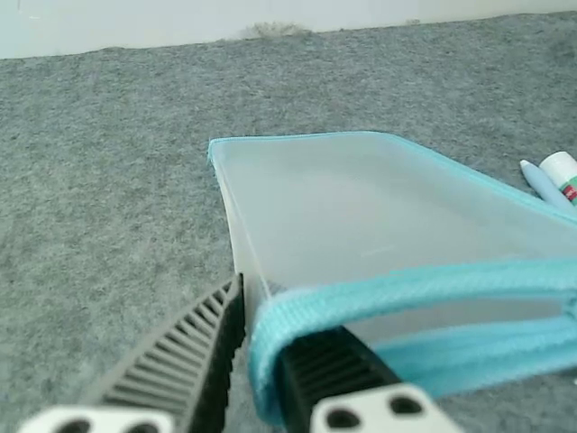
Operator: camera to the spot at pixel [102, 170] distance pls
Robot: Approximately 271 mm.
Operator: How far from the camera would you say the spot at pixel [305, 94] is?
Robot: About 330 mm.
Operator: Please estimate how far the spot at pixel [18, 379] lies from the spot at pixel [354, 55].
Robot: roughly 337 mm
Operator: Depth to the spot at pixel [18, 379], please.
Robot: The depth is 187 mm.
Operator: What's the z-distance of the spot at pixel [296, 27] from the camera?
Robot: I'd say 393 mm.
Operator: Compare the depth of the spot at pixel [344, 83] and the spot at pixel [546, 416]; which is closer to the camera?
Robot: The spot at pixel [546, 416] sits closer.
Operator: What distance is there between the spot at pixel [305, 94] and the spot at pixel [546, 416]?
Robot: 261 mm or so.
